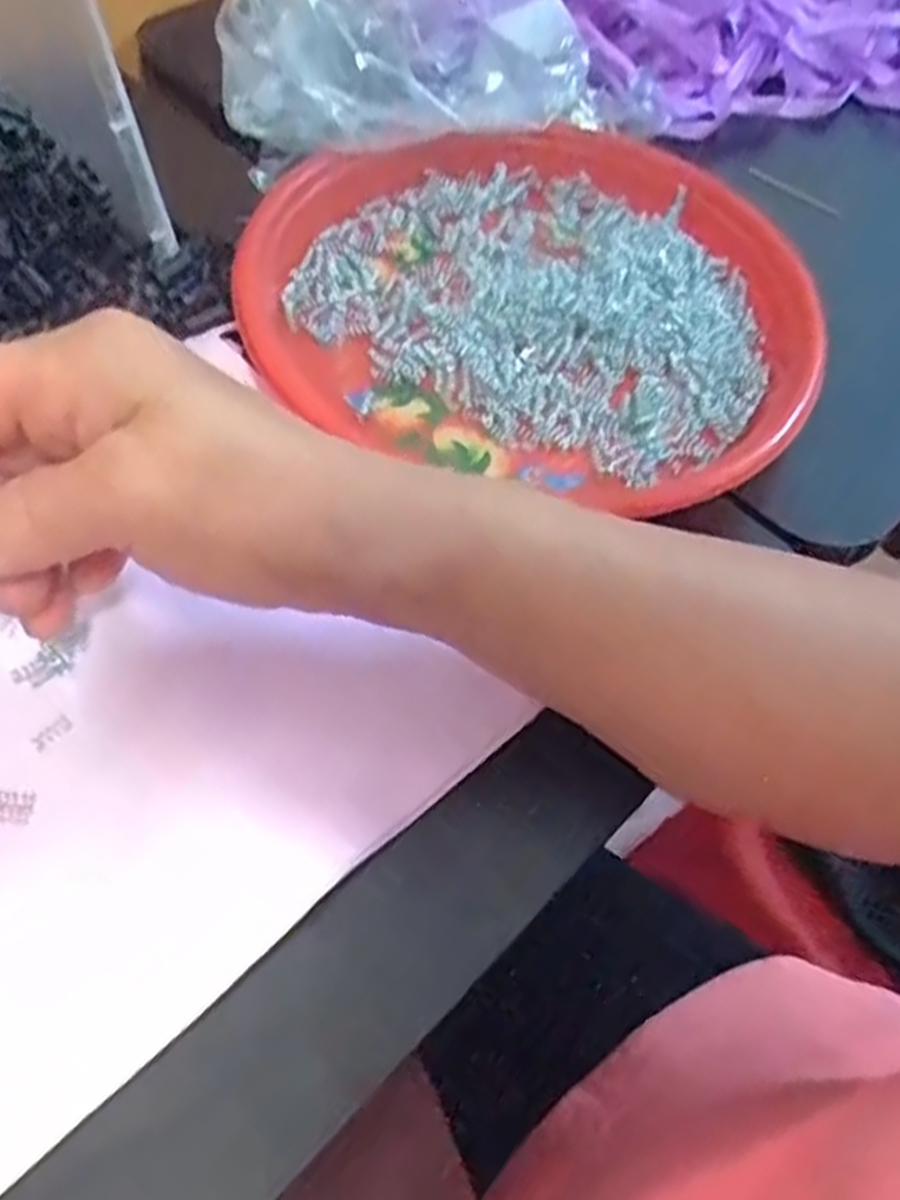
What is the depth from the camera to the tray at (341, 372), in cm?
40.8
